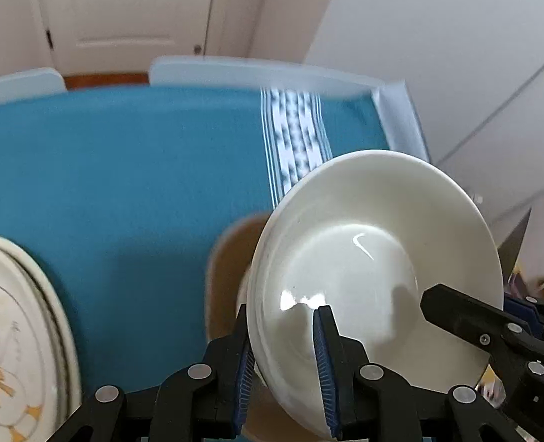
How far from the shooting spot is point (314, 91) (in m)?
0.35

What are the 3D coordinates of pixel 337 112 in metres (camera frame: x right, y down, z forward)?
(0.078, -0.133, 0.352)

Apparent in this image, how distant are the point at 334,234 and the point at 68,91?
1.092 ft

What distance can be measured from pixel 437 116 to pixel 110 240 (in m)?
0.61

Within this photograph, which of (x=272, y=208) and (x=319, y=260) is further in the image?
(x=272, y=208)

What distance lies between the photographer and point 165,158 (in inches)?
11.17

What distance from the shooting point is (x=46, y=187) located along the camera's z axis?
239mm

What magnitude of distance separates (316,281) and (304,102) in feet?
0.86

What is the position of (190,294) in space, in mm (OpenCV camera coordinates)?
(-67, 60, 241)

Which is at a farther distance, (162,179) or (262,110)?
(262,110)

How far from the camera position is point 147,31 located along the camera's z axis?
1.02 metres

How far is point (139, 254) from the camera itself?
0.24 meters

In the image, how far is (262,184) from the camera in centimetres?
30.3

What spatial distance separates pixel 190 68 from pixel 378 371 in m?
0.32

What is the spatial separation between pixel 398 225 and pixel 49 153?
0.32 m

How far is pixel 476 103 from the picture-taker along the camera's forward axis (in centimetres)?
48.5

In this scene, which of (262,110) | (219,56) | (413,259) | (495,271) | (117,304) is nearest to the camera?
(495,271)

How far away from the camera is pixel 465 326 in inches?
4.35

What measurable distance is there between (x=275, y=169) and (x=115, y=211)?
6.41 inches

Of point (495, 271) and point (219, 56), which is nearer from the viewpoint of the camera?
point (495, 271)

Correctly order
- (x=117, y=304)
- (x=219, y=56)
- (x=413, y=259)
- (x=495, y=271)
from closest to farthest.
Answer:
(x=495, y=271)
(x=413, y=259)
(x=117, y=304)
(x=219, y=56)

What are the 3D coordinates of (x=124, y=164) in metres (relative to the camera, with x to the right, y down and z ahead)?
(-0.143, -0.056, 0.270)

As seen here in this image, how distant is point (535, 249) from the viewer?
3.148 feet
